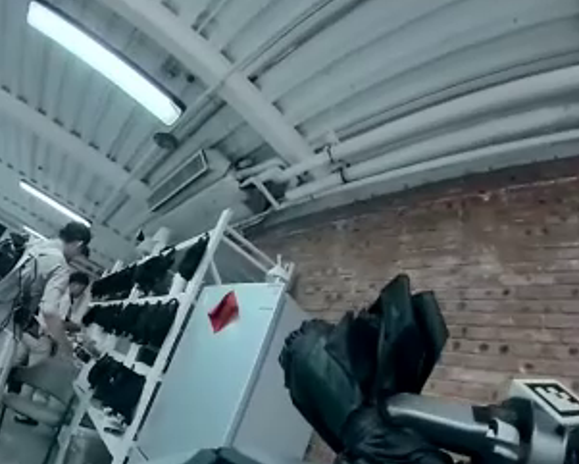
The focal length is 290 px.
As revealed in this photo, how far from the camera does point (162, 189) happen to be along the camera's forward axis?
111.32 inches

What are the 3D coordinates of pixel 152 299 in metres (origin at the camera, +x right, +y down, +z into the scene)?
(-0.838, 0.397, 1.631)

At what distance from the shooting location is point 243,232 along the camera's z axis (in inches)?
111.68

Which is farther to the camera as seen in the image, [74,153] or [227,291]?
[74,153]

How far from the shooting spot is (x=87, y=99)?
231.7cm

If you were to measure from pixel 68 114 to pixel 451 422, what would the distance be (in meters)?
3.611

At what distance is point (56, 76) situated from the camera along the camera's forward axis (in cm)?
210.4

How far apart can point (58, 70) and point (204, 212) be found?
6.356 feet

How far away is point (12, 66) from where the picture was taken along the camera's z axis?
1982 millimetres

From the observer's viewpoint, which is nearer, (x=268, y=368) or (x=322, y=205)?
(x=268, y=368)

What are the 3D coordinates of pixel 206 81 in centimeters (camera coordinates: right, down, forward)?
(-47.7, -97.9, 179.7)

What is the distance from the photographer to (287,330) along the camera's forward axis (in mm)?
1070

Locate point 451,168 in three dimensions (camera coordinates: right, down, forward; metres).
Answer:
(0.917, -0.383, 1.679)

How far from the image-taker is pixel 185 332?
1.245 meters

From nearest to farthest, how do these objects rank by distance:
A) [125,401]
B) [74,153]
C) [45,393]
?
[125,401]
[45,393]
[74,153]

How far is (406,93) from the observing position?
1.792 m

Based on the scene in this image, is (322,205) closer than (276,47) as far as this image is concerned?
No

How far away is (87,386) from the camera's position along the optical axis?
1.514 metres

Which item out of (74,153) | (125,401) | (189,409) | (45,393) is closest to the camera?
(189,409)

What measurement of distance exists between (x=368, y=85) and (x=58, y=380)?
2943 millimetres

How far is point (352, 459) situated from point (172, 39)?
2.042m

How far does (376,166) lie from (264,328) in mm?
1216

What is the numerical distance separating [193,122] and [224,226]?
4.121ft
